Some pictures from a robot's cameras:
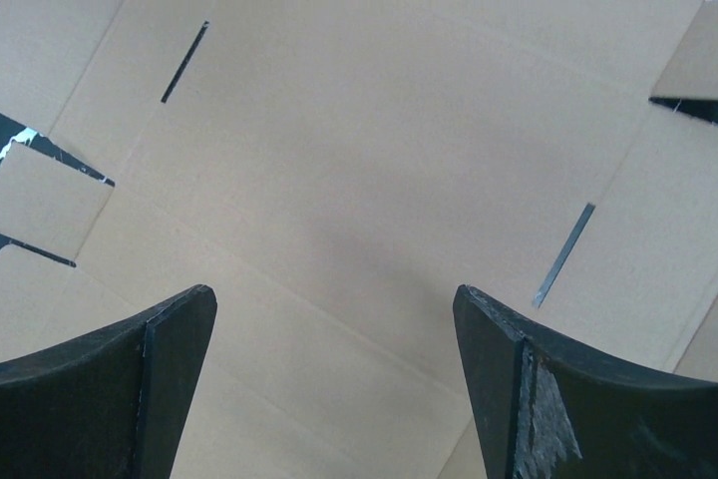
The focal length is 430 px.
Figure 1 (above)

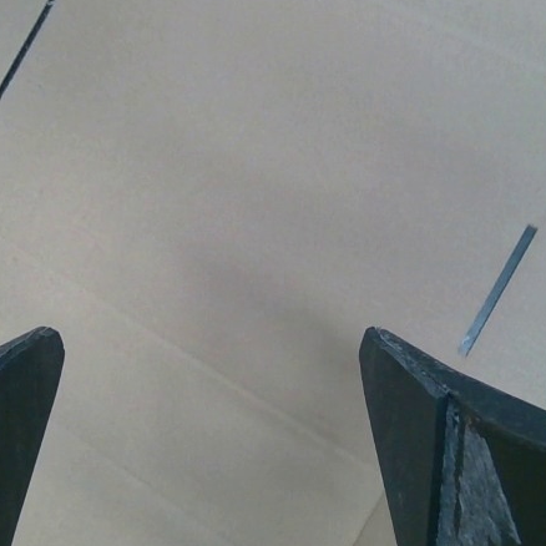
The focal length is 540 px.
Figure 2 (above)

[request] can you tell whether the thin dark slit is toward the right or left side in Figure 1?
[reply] right
